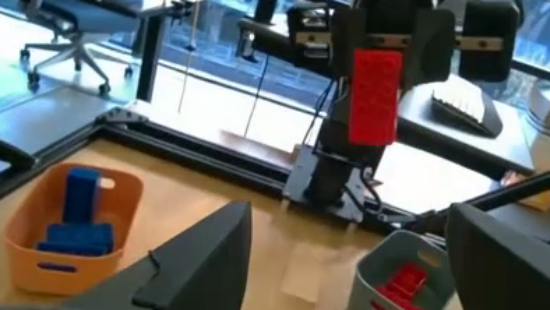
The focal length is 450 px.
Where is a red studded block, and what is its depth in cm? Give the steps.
Position in the image: (372, 95)
Opposite edges: (370, 143), (378, 49)
Size in pixels = √((378 − 370)² + (143 − 49)²) = 94 px
Physical size ≈ 6.4 cm
Depth = focal length × physical size ÷ size in pixels = 450 × 6.4 ÷ 94 = 30.6 cm
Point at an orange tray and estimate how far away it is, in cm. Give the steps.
Position in the image: (46, 272)
Opposite edges: (16, 211), (123, 247)
Size in pixels = √((123 − 16)² + (247 − 211)²) = 113 px
Physical size ≈ 11.1 cm
Depth = focal length × physical size ÷ size in pixels = 450 × 11.1 ÷ 113 = 44.2 cm
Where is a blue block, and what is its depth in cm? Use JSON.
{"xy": [80, 200], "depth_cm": 50.4}
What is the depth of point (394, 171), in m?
0.942
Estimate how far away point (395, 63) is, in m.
0.294
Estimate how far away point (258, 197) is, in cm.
69.7
